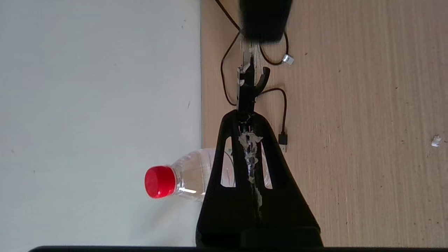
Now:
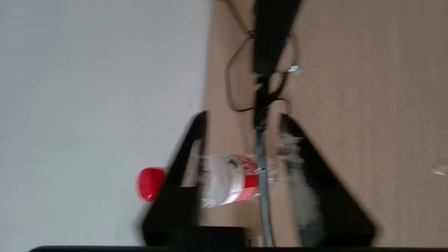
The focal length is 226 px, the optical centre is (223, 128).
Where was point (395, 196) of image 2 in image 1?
[395, 172]
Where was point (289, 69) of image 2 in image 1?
[283, 58]
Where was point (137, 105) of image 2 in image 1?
[137, 109]
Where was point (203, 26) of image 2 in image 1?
[194, 25]
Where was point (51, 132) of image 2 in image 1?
[57, 142]
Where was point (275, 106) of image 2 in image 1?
[272, 96]
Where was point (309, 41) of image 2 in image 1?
[300, 30]
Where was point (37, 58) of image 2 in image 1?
[35, 72]
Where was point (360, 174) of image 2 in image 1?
[360, 155]
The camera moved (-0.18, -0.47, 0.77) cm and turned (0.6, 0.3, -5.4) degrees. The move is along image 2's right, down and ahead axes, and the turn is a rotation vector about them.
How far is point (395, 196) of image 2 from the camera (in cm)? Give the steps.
In image 1: (395, 172)
Lens distortion: small
Corrected for the turn = (395, 172) rotated by (-0.6, -0.3, 5.4) degrees = (389, 190)
Disparity in x = 389 - 395 = -6 px, too small to triangulate
Depth: about 26.5 cm
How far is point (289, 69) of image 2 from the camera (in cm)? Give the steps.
In image 1: (283, 58)
Lens distortion: small
Corrected for the turn = (283, 58) rotated by (-0.6, -0.3, 5.4) degrees = (288, 67)
Disparity in y = 67 - 69 = -2 px, too small to triangulate
Depth: about 39.6 cm
